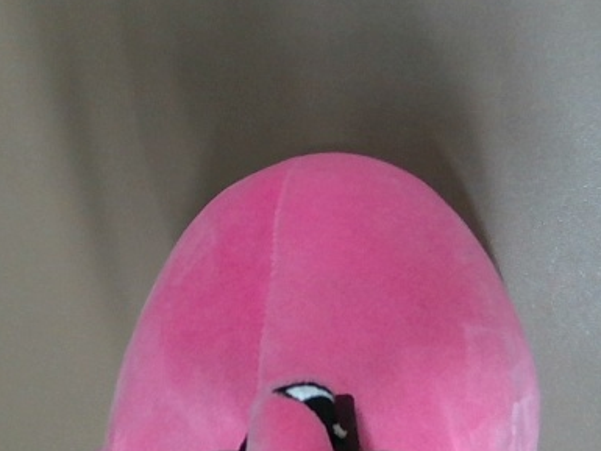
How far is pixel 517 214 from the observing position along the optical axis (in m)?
0.262

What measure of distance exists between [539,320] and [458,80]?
0.114m

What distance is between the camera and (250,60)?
288 mm

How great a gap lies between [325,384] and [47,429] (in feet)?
0.875

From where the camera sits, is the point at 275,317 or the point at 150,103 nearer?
the point at 275,317

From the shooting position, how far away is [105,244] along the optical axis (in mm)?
330

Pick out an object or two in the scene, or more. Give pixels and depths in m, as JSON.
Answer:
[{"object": "toy", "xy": [330, 314], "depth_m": 0.176}]

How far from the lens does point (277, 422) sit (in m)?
0.134

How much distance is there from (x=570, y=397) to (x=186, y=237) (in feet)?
0.607

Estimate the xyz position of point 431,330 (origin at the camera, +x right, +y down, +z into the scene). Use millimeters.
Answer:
(40, 32, 181)

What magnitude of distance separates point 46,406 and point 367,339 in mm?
260

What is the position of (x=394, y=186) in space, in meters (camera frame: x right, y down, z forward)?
(0.035, -0.015, 0.223)

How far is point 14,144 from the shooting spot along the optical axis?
337 mm

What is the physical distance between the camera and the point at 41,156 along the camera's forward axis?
0.333 metres

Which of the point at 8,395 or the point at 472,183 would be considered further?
the point at 8,395

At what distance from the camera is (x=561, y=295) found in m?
0.262

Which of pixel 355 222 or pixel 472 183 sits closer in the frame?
pixel 355 222

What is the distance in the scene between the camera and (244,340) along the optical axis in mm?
180
